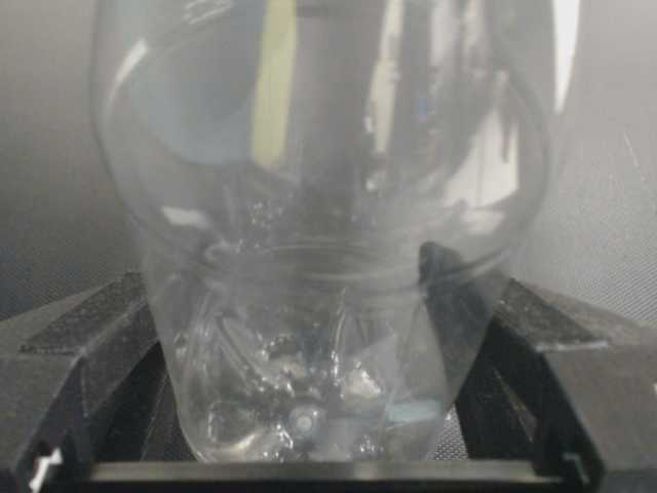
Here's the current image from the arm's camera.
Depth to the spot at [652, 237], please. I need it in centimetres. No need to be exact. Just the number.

11

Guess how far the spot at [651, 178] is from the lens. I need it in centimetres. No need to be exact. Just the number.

12

